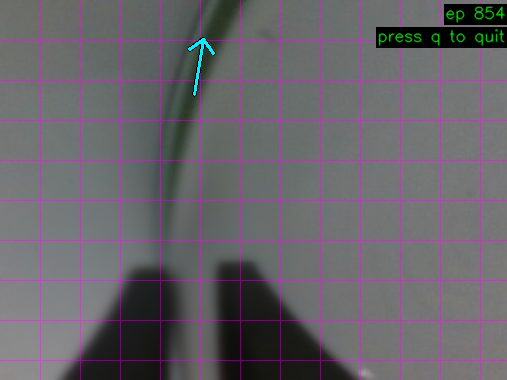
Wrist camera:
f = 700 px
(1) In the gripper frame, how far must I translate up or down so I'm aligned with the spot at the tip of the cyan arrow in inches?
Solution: Seen from the wrist camera, the spot at the tip of the cyan arrow sits off the gripper axis vertically, at 1.5 inches up.
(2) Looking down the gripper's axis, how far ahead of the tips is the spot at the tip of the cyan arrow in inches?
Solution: Moving straight along its axis, the tool tip reaches the level of the spot at the tip of the cyan arrow after 1.8 inches.
